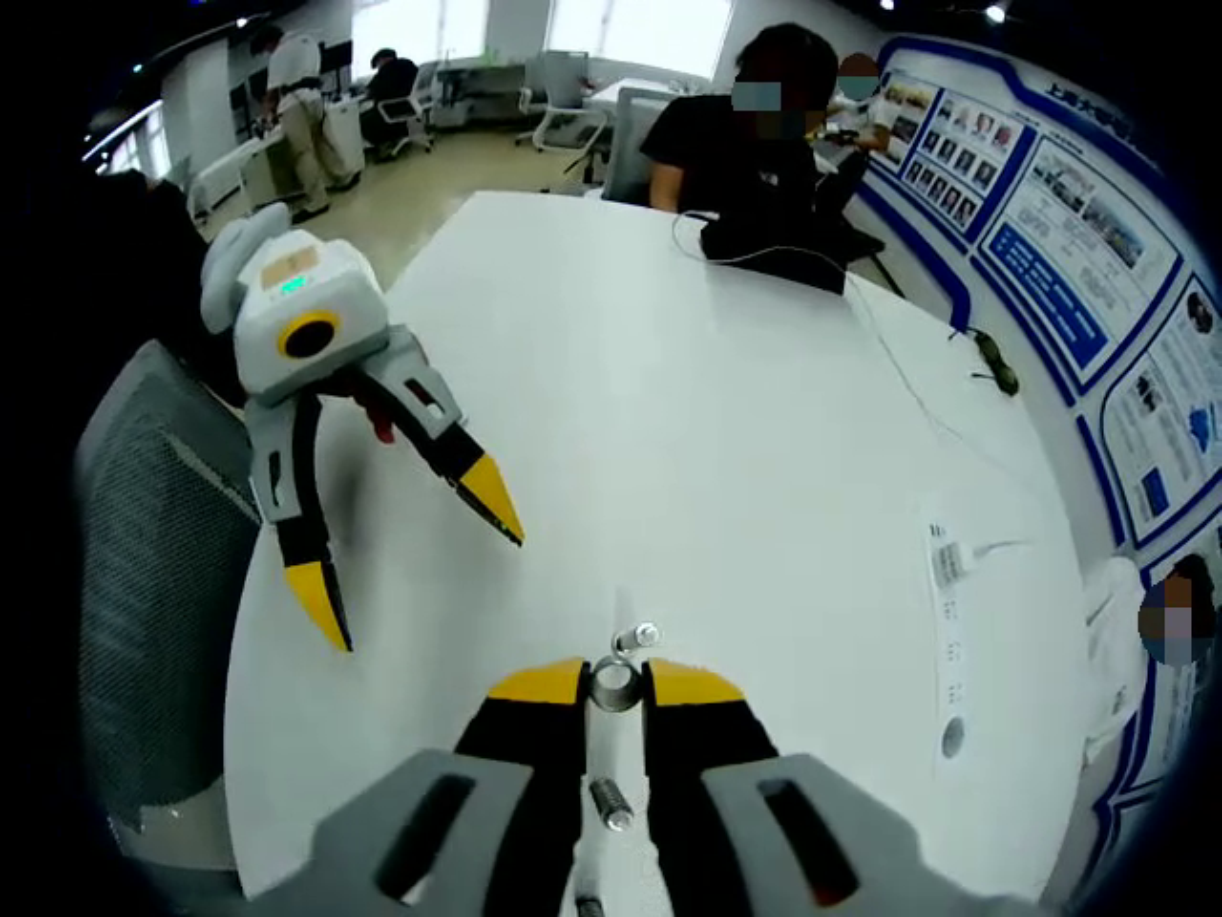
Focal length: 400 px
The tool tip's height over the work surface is one hundred seven millimetres.
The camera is two hundred forty-four millimetres above the work surface.
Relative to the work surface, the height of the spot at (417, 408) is ninety-one millimetres.
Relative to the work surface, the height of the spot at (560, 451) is zero millimetres.
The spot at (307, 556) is eighty-one millimetres above the work surface.
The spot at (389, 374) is one hundred one millimetres above the work surface.
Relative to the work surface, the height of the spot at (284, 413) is one hundred ten millimetres.
